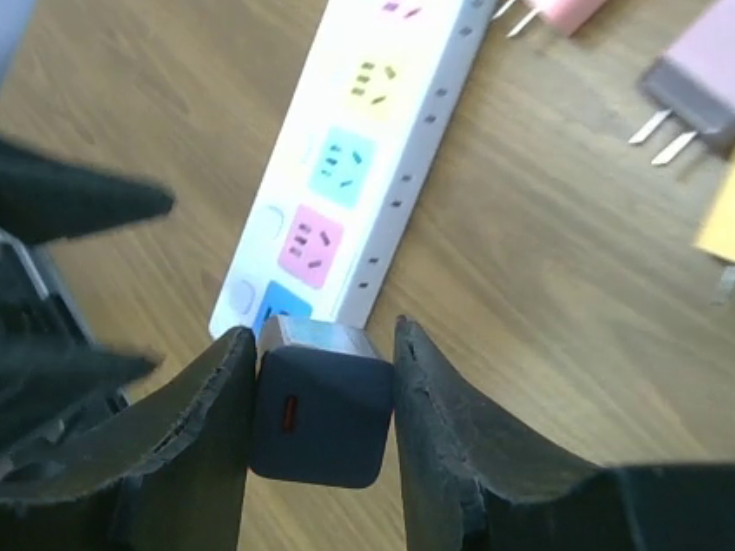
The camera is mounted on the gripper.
Tell me the distance between the spot at pixel (329, 249) and the dark blue plug seen at (320, 418).
=> around 19.6 cm
Which object lies further away from the lens, the white power strip seen at (390, 72) or the dark blue plug seen at (320, 418)?
=> the white power strip
How much farther from the viewer is the spot at pixel (256, 303) than the spot at pixel (176, 426)?
=> around 26.3 cm
Which one is closer to the lens, the spot at pixel (447, 407) or the spot at pixel (120, 541), in this image?
=> the spot at pixel (120, 541)
How far are the white power strip seen at (390, 72) and the spot at pixel (574, 306) from each other?
=> around 13.3 cm
Need to know how much deeper the spot at pixel (329, 249) is than the spot at pixel (730, 334).
=> around 7.9 cm
From the camera, how far is the spot at pixel (574, 306)?
=> around 28.4 cm
What's the straight distance from the spot at pixel (447, 407) over to the spot at pixel (120, 541)?
=> around 4.7 cm
